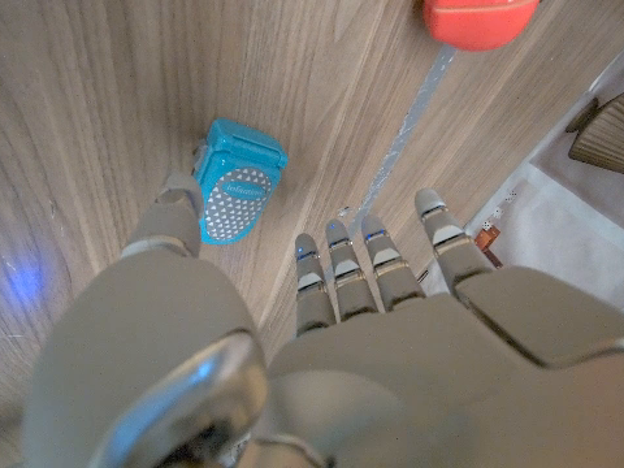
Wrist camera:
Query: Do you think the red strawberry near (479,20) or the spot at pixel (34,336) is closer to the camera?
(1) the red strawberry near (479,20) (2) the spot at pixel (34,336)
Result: (1)
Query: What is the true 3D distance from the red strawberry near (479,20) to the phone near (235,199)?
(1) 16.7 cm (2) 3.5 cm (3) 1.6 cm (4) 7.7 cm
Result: (1)
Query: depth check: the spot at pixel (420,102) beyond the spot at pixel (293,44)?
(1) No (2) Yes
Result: (2)
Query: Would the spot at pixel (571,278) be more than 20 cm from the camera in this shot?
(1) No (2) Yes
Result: (2)
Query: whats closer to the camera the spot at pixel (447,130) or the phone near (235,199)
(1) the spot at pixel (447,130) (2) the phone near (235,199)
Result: (2)
